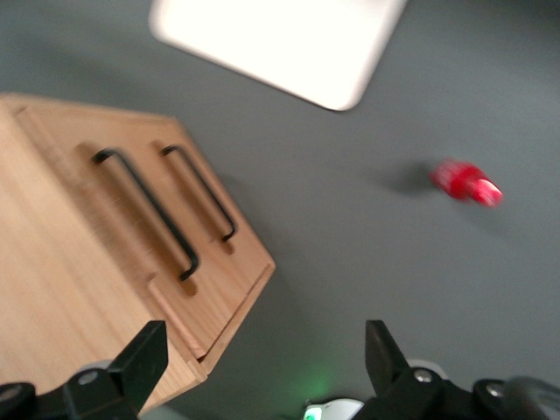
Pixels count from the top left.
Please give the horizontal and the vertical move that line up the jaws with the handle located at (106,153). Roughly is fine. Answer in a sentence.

Adjust 185 mm left and 88 mm up.

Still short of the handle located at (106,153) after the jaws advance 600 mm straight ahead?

no

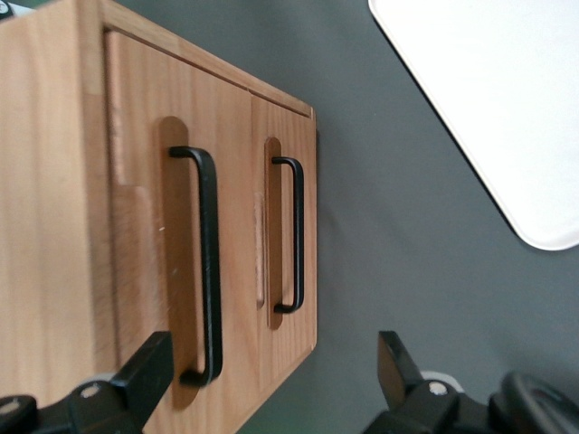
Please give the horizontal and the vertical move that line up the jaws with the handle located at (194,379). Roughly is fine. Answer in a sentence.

Adjust 61 mm left and 72 mm down.

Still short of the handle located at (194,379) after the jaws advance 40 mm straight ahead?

yes

